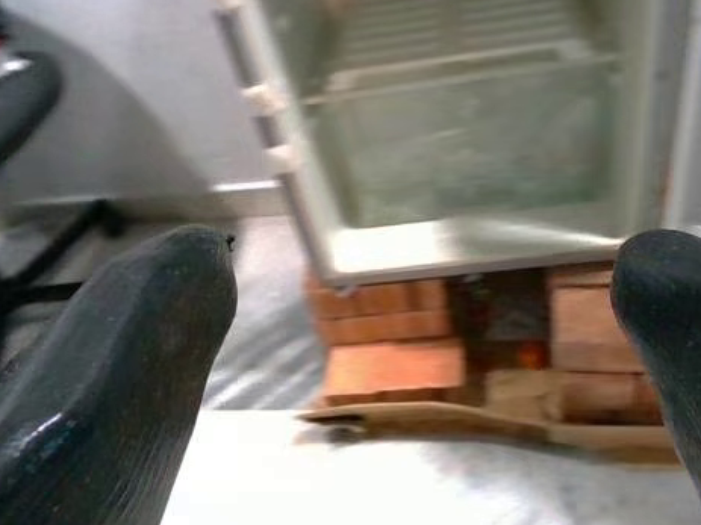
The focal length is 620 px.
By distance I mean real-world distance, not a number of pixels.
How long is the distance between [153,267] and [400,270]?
786 mm

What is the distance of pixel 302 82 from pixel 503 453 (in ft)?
1.94

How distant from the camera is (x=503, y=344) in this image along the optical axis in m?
1.00

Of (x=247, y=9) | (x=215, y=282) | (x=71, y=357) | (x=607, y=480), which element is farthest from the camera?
(x=607, y=480)

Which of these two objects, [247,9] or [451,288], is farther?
[451,288]

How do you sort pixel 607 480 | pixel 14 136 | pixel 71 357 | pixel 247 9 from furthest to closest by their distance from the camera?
pixel 14 136 → pixel 607 480 → pixel 247 9 → pixel 71 357

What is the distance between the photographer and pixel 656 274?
0.282ft

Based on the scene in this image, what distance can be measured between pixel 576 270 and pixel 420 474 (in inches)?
14.47

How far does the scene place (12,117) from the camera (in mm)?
961

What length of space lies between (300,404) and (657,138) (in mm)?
680

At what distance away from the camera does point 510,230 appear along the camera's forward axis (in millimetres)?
852

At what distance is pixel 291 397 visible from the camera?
3.434 feet

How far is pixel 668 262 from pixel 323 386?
0.99 meters

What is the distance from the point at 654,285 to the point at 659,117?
61.4cm

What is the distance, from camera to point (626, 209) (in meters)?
0.77

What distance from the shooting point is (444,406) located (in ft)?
2.91

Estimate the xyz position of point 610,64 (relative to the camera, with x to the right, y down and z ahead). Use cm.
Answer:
(31.0, -23.7, 70.3)

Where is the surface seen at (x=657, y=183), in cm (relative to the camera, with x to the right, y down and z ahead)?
(34.6, -8.8, 67.0)

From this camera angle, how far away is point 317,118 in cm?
79.4

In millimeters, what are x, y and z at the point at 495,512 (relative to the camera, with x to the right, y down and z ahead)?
(196, 337, 839)

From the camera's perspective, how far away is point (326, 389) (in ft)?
3.14

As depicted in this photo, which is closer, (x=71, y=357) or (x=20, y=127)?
(x=71, y=357)

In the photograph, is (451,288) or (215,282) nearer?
(215,282)
